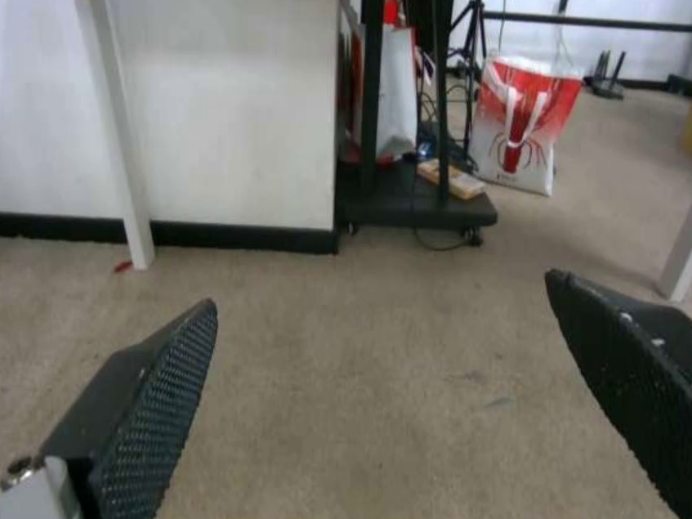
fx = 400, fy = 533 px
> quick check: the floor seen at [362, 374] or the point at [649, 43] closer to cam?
The floor seen at [362, 374]
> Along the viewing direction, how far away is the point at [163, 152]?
86.2 centimeters
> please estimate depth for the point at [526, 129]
122.1 centimeters
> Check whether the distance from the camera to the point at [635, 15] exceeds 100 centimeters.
Yep
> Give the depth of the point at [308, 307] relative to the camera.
80.3 centimeters
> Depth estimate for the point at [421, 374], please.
68.6 centimeters
